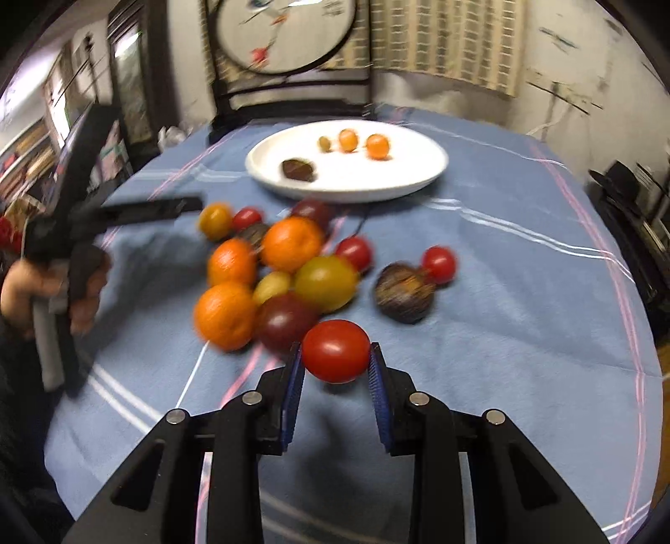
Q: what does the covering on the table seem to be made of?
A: woven fabric
Q: For this image, determine the depth of pixel x=349, y=338. Give it in mm.
A: ~109 mm.
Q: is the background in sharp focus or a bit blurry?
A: a bit blurry
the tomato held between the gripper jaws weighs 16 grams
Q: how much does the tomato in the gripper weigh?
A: 16 grams
Q: How long would a straight line from pixel x=349, y=338 to the glossy round red tomato near x=336, y=350 be? Give it in mm.
A: ~8 mm.
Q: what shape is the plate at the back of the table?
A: oval
Q: Looking at this photo, what's the depth of the glossy round red tomato near x=336, y=350? Give it in mm.
A: ~106 mm.
